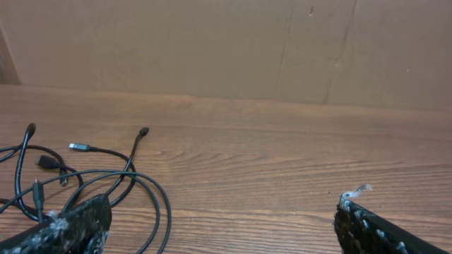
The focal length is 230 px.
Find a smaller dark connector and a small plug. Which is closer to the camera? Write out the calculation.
Smaller dark connector: pixel (38, 188), depth ~ 25.3 cm
Small plug: pixel (78, 147), depth ~ 37.6 cm
Compare the depths: 25.3 < 37.6
Closer to the camera: smaller dark connector
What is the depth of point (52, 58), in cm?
56.1
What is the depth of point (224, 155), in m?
0.400
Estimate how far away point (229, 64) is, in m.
0.582
